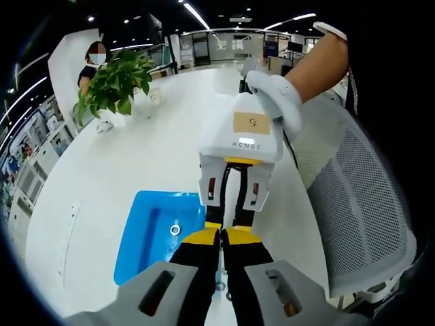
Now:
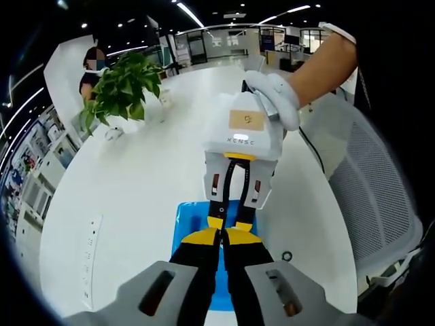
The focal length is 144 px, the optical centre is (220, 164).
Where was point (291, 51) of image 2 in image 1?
[293, 59]
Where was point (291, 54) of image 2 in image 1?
[294, 62]
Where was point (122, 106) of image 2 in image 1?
[111, 100]
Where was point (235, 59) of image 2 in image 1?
[238, 63]
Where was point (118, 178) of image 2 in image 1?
[101, 168]
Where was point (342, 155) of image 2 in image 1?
[325, 159]
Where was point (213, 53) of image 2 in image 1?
[216, 55]
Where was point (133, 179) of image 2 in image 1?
[112, 170]
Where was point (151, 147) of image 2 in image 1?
[133, 141]
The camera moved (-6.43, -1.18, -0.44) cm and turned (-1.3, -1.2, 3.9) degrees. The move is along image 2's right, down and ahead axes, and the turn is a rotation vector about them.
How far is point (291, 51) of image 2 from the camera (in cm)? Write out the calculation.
In image 1: (293, 59)
Lens distortion: too large to triangulate
Depth ≈ 337.7 cm
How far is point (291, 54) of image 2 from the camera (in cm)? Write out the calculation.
In image 1: (294, 62)
Lens distortion: too large to triangulate
Depth ≈ 346.8 cm
